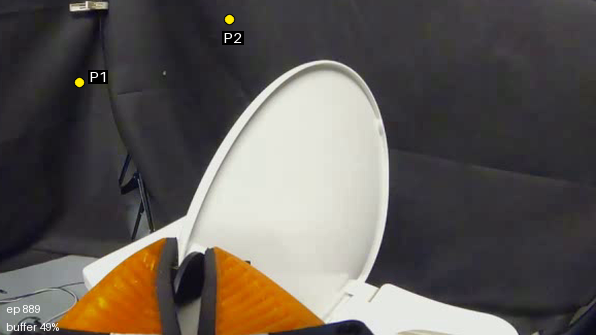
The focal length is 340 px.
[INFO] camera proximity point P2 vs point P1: point P2
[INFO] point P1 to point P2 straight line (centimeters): 53.8
